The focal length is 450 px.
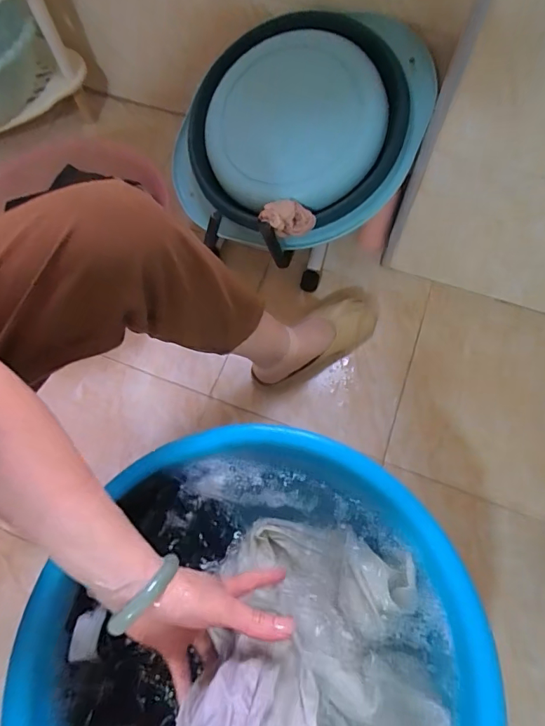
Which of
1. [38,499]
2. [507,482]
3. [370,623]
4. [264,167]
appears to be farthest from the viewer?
[507,482]

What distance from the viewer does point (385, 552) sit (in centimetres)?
56.6

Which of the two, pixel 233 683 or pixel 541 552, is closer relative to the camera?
pixel 233 683

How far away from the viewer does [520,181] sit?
1.931 feet

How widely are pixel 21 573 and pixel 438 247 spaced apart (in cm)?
83.7

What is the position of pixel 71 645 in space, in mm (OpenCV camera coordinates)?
(-221, 307, 526)

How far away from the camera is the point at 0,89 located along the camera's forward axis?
0.76 m

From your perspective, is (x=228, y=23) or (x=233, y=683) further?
(x=228, y=23)

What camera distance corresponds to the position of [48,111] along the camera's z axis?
0.93 metres

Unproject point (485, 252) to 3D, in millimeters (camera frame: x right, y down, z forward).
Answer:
(357, -188, 738)

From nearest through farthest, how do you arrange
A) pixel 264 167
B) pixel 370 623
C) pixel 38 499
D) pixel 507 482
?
pixel 38 499 < pixel 370 623 < pixel 264 167 < pixel 507 482

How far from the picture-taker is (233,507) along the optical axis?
574 mm

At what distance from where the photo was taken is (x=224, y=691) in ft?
1.18

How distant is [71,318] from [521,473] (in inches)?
27.02

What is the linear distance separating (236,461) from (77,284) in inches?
12.19

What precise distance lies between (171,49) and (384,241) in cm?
57.0

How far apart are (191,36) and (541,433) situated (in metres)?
0.93

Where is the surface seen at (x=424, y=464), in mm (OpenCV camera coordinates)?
(240, 153, 725)

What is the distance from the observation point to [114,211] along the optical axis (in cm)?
34.9

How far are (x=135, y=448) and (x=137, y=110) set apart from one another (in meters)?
0.79

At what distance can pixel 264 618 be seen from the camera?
1.265 ft

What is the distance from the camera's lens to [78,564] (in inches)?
13.88
